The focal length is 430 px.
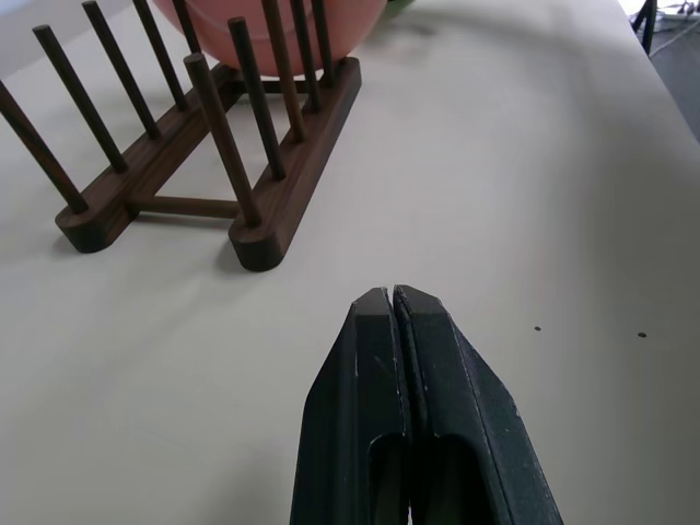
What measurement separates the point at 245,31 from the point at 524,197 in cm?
15.4

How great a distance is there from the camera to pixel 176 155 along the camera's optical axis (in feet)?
0.911

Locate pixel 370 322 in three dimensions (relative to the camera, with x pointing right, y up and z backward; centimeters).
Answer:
(0.4, -1.0, -7.9)

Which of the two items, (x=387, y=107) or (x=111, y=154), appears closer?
(x=111, y=154)

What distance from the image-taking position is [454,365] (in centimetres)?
6.8

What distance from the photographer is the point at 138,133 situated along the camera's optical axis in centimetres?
31.6

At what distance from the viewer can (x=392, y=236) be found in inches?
8.38

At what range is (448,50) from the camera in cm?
36.9

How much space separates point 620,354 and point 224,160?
0.168m

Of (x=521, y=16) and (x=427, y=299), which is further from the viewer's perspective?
(x=521, y=16)

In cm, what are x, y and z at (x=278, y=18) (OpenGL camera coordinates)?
(-3.5, 12.0, -20.8)

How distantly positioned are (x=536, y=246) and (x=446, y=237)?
41 millimetres

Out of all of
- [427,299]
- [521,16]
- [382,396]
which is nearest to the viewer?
[382,396]

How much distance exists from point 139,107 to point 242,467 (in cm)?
21.9

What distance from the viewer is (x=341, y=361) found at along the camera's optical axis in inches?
2.82

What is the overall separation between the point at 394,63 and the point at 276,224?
0.756ft

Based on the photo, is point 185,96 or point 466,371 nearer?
point 466,371

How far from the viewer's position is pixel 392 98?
316 mm

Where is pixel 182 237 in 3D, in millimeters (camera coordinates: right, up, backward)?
(-90, 14, -230)

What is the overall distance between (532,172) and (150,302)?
0.683 feet

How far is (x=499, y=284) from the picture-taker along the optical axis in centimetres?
18.4

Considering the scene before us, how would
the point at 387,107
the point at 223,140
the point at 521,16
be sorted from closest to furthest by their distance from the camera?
the point at 223,140, the point at 387,107, the point at 521,16

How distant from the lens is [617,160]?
0.239 metres
